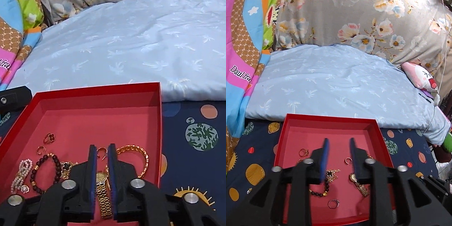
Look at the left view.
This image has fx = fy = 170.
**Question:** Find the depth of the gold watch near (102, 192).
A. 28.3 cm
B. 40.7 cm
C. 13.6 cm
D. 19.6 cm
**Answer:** D

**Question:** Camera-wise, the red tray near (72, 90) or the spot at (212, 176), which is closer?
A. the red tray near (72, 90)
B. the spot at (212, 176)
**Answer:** B

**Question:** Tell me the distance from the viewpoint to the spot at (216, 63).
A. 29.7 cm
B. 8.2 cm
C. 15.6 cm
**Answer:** A

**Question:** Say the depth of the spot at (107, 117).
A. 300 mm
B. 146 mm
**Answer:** A

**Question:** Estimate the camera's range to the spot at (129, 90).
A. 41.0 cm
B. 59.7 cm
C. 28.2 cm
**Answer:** C

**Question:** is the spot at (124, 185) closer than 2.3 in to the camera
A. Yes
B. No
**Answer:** B

